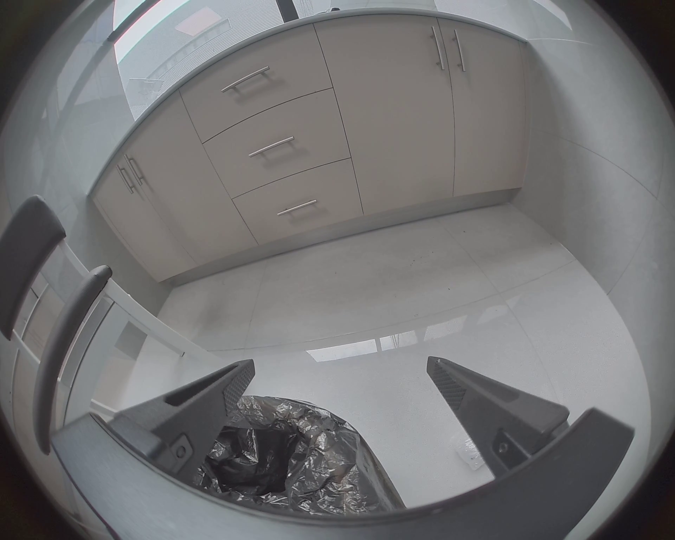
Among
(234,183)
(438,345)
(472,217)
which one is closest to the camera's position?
(438,345)

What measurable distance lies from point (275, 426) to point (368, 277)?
503 mm

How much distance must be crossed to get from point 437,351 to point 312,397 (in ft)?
1.046

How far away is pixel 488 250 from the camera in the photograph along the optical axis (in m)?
0.542

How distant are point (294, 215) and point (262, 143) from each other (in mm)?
276

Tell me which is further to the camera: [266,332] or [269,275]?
[269,275]

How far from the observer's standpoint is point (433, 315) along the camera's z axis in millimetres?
449

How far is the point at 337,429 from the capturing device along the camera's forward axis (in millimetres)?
151

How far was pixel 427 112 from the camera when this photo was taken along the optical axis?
0.420 meters

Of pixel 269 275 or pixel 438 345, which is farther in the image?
pixel 269 275

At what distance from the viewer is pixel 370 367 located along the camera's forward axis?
1.317 feet

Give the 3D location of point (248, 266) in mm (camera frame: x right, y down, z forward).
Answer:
(-445, -22, 854)

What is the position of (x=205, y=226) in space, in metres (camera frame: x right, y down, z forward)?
(-0.547, -0.184, 0.640)

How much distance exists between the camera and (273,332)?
0.543m

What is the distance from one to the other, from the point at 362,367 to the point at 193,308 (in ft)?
2.733

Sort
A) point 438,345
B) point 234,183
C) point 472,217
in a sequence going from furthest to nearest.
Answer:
point 472,217, point 234,183, point 438,345

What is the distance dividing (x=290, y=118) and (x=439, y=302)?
0.687 m

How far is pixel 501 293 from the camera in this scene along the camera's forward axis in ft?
1.384

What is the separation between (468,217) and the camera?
69.9 centimetres

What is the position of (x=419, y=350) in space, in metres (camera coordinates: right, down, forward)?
(0.198, 0.193, 0.397)

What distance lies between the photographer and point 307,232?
30.47 inches

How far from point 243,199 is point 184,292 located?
2.385ft
